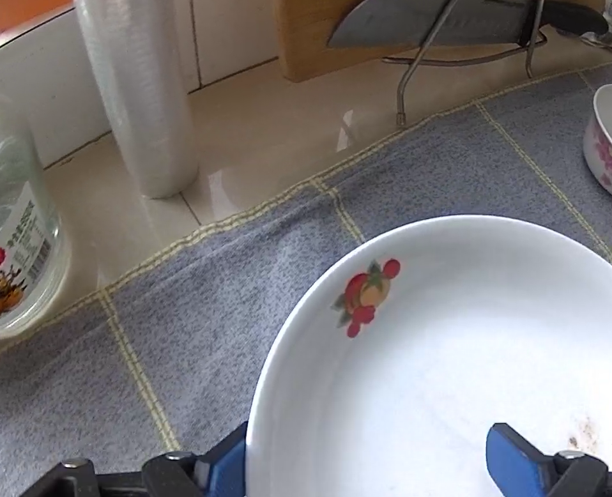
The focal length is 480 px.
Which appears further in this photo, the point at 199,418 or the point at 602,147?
the point at 602,147

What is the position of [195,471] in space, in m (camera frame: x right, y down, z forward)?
(-0.027, 0.050, 0.099)

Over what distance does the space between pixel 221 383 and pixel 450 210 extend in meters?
0.177

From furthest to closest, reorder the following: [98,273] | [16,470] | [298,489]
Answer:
[98,273], [16,470], [298,489]

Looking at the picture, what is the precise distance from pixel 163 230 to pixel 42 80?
0.132 metres

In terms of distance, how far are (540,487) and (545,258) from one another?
10.0cm

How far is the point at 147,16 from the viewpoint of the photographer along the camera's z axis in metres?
0.197

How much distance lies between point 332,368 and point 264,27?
28.4cm

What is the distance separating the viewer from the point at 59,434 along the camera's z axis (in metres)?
0.217

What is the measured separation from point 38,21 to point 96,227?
0.139m

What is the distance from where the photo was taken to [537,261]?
0.550ft

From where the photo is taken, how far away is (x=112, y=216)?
11.43 inches

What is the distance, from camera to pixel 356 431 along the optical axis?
0.151 m

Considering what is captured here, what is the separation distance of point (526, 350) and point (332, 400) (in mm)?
82

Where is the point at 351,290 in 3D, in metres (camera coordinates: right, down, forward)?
(0.015, 0.014, 0.155)

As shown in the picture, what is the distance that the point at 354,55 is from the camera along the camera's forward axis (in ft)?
0.927

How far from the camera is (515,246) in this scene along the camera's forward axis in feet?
0.546

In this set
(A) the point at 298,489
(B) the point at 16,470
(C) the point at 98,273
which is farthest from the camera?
(C) the point at 98,273

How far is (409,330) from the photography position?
169 millimetres

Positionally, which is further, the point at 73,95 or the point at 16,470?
the point at 73,95

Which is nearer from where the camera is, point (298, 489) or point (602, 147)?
point (298, 489)

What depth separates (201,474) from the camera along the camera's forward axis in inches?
3.86

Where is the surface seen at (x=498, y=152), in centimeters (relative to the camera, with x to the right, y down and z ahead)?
(14.0, -7.5, 32.9)
